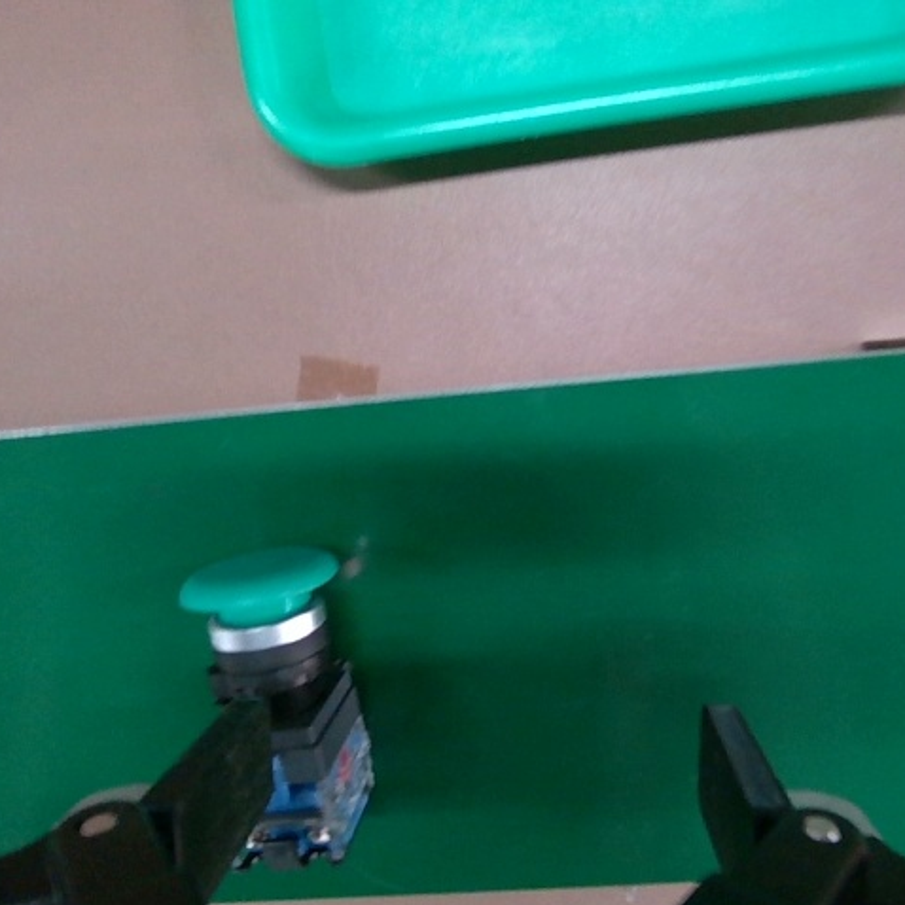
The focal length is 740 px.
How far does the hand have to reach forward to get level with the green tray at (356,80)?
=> Something like 109 mm.
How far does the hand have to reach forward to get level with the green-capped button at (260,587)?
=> Something like 21 mm.
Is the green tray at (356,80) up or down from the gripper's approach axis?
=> It's up in the gripper's frame.
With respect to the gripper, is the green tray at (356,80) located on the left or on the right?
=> Going by the photo, left.
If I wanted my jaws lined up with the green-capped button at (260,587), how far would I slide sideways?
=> Probably 58 mm to the left.
